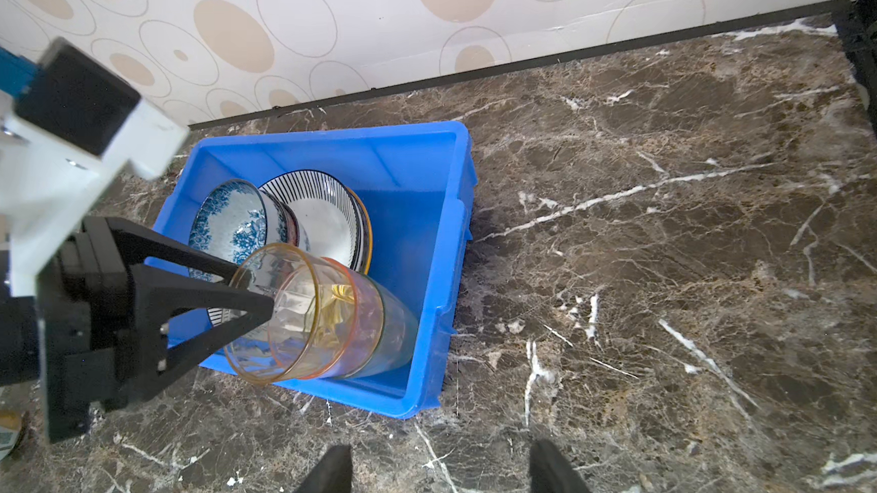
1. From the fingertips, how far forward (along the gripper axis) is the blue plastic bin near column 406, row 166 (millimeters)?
Roughly 321 millimeters ahead of the tips.
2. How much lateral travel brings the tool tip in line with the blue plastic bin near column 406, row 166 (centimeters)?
3.4 centimeters to the left to line up with the blue plastic bin near column 406, row 166.
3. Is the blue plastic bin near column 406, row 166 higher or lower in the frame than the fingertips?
The blue plastic bin near column 406, row 166 is higher in the frame.
